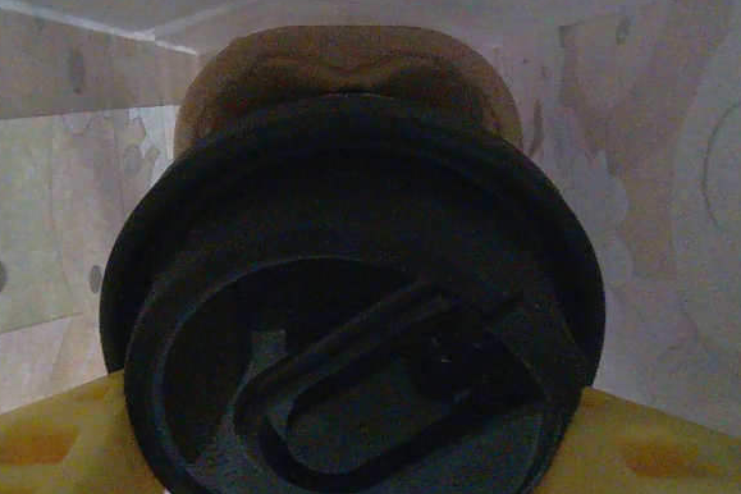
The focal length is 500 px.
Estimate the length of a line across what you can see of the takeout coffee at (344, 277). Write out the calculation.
True span ≈ 8.8 cm
Opposite edges: (105, 277), (600, 277)
Apparent span = 600 − 105 = 495 px
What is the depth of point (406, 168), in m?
0.083
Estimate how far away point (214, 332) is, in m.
0.077
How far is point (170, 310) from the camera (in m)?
0.073
